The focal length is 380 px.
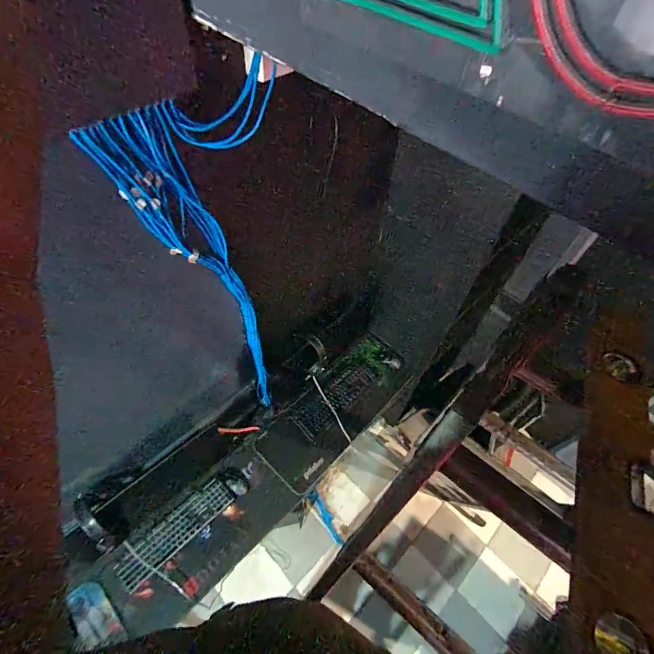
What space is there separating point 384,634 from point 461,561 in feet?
2.041

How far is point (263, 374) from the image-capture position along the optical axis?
4.960 feet

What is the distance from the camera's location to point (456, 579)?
7.198 ft

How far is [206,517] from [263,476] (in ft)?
0.818

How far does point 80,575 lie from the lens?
1040mm

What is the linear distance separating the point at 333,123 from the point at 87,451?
1073 millimetres

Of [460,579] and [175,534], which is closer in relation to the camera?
[175,534]

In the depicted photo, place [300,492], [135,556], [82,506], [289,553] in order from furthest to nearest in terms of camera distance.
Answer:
1. [289,553]
2. [300,492]
3. [135,556]
4. [82,506]

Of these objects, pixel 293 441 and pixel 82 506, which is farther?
pixel 293 441

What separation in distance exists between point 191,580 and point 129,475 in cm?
45.7

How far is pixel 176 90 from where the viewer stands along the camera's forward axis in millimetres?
619

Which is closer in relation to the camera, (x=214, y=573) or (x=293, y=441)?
(x=214, y=573)

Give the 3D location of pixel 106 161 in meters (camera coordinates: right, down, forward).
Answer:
(-0.355, -0.267, 0.616)

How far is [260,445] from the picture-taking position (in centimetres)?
156.8

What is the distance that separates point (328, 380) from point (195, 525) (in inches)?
29.19

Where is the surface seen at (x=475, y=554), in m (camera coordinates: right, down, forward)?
(0.837, 1.284, 2.155)

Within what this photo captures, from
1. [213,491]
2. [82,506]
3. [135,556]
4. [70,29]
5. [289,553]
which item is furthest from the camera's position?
[289,553]

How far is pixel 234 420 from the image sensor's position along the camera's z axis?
152.3 cm

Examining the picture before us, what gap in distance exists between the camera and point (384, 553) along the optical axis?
78.85 inches

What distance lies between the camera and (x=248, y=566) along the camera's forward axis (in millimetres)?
1925

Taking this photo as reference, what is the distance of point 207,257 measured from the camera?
886mm

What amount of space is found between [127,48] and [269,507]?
1.484m

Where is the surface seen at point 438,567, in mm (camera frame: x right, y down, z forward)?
(658, 1413, 2247)
